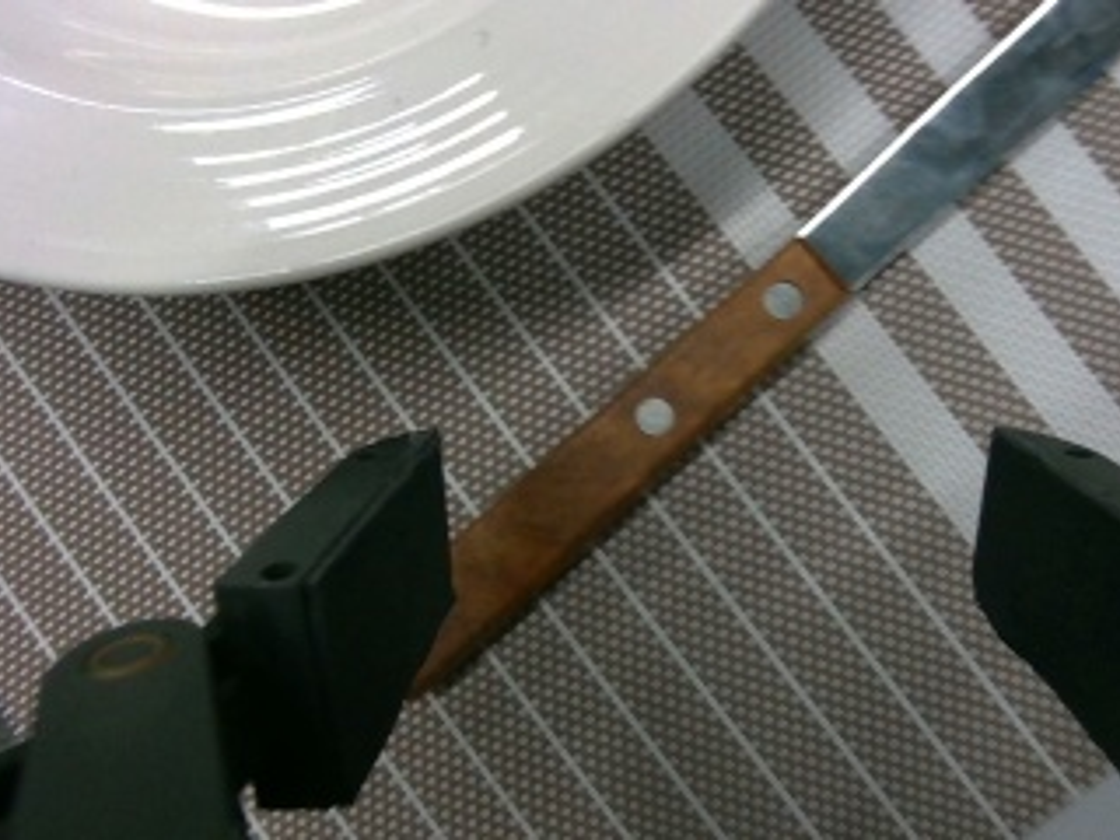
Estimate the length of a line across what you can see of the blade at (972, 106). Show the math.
Actual size ~ 1.4 cm
Edge pixels: (953, 85), (1009, 147)
Apparent size = sqrt((1009 - 953)**2 + (147 - 85)**2) = 84 px
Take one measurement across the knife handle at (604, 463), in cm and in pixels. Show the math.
Actual size ~ 1.5 cm
Edge pixels: (575, 433), (638, 499)
Apparent size = sqrt((638 - 575)**2 + (499 - 433)**2) = 91 px
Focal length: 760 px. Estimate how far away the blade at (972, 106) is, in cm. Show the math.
Distance = focal length * actual size / apparent size = 760 * 1.4 / 84 = 12.7 cm
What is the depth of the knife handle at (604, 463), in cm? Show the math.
Distance = focal length * actual size / apparent size = 760 * 1.5 / 91 = 12.5 cm
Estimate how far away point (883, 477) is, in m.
0.129
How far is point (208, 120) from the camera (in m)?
0.107
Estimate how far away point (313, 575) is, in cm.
6.4
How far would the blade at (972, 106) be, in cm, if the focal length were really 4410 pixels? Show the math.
Distance = focal length * actual size / apparent size = 4410 * 1.4 / 84 = 73.5 cm
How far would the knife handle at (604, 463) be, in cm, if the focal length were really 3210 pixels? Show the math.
Distance = focal length * actual size / apparent size = 3210 * 1.5 / 91 = 52.9 cm
